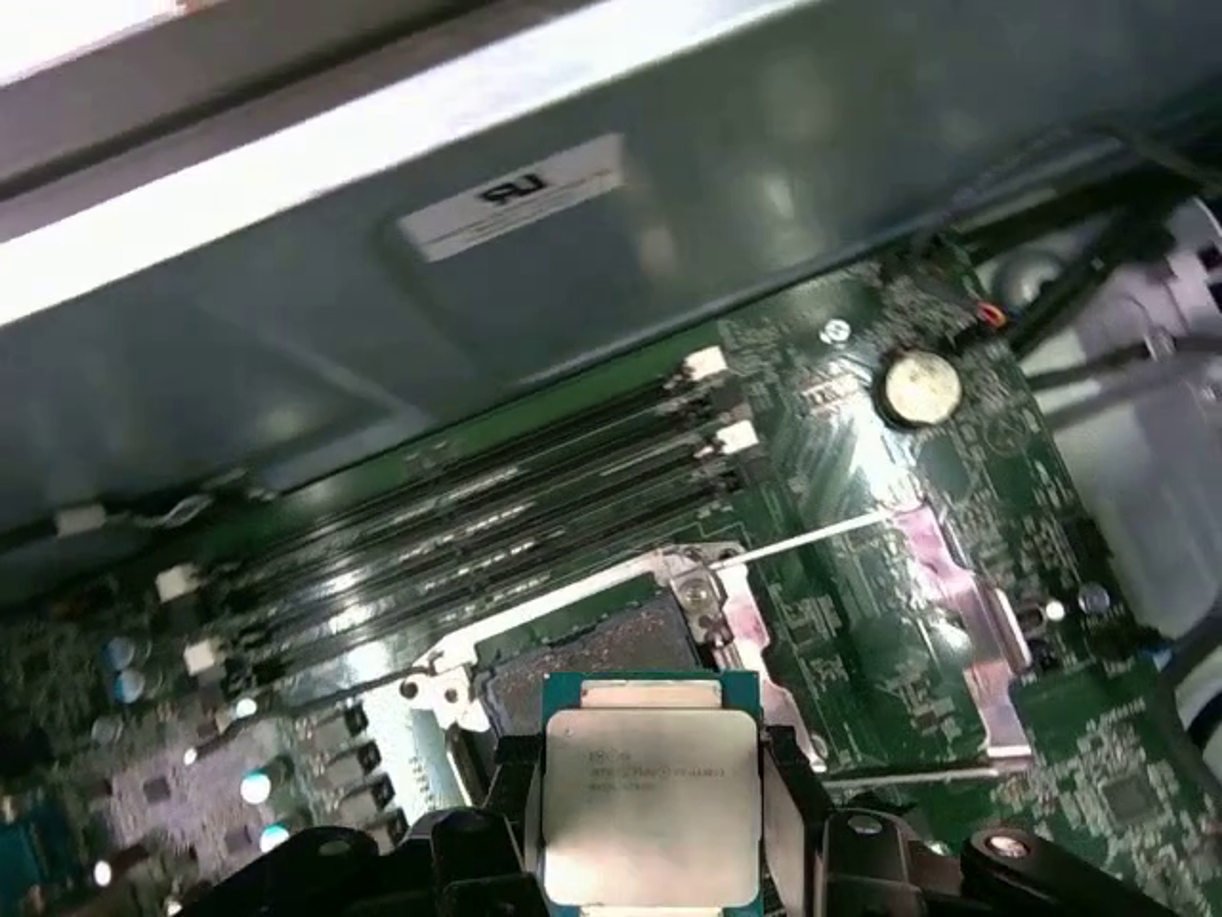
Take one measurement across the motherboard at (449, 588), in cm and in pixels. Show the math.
Physical size ≈ 29.2 cm
Edge pixels: (67, 589), (1117, 588)
Size in the image = √((1117 - 67)² + (589 - 588)²) = 1050 px
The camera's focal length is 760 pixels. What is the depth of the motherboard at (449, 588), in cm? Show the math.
Distance = focal length × physical size / size in the image = 760 × 29.2 / 1050 = 21.1 cm
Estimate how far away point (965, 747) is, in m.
0.20
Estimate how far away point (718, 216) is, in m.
0.14
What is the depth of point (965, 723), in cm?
20.4
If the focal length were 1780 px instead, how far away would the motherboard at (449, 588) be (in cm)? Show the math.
Distance = focal length × physical size / size in the image = 1780 × 29.2 / 1050 = 49.5 cm
